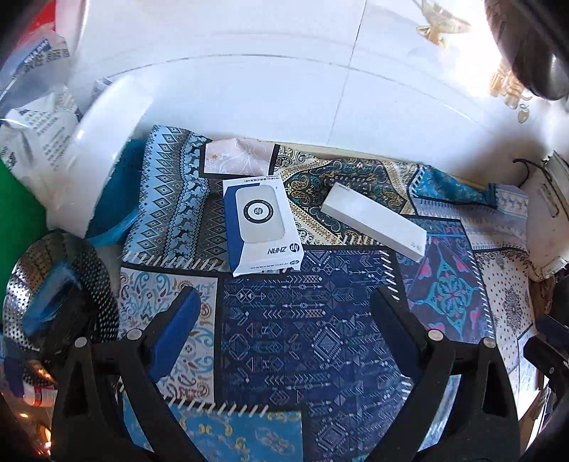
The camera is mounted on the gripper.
(1) Does the patterned cloth at column 309, row 341 fall at a range of less than 30 centimetres from the camera? Answer yes or no.
Solution: Yes
(2) At which pixel can you see the long white box, and how far away, in cm?
Solution: column 373, row 221, 26.9 centimetres
(3) What's the z-distance of pixel column 212, row 324 from the camera? (in cm)
Solution: Roughly 19.3 centimetres
